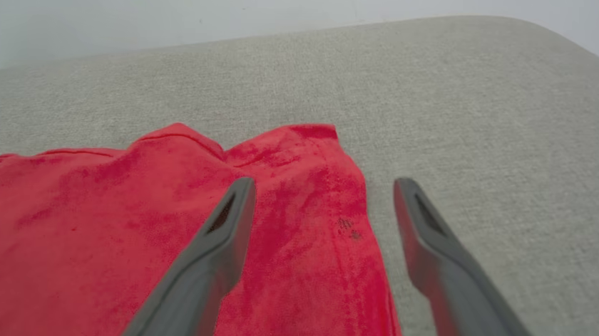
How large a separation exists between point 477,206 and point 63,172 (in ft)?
0.670

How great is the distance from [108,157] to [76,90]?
15.1 cm

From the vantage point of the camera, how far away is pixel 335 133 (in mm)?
197

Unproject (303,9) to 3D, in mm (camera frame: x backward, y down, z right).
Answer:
(-521, -236, 6)

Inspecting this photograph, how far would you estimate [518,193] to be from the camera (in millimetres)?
167

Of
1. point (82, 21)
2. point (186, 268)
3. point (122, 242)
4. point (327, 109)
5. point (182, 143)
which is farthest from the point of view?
point (82, 21)

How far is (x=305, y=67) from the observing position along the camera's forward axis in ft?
0.924

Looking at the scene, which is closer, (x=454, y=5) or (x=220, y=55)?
(x=220, y=55)

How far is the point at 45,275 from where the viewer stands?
0.485ft

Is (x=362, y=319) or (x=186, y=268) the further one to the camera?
(x=362, y=319)

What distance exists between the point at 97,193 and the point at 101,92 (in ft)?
0.478

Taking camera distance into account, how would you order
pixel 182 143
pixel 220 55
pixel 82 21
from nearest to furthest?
pixel 182 143
pixel 220 55
pixel 82 21

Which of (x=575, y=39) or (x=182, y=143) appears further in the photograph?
(x=575, y=39)

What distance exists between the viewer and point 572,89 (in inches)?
9.27

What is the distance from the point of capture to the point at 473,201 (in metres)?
0.166

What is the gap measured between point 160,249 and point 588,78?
0.310m

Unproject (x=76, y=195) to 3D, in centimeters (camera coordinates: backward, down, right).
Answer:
(-17.3, 1.3, -10.7)

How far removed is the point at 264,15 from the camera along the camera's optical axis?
523 mm

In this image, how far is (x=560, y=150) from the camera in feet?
0.616

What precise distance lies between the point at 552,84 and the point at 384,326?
0.225 metres

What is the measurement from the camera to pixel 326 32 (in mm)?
352

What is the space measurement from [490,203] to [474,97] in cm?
9.6

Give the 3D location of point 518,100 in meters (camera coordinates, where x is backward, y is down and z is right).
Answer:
(-0.226, -0.045, 0.147)
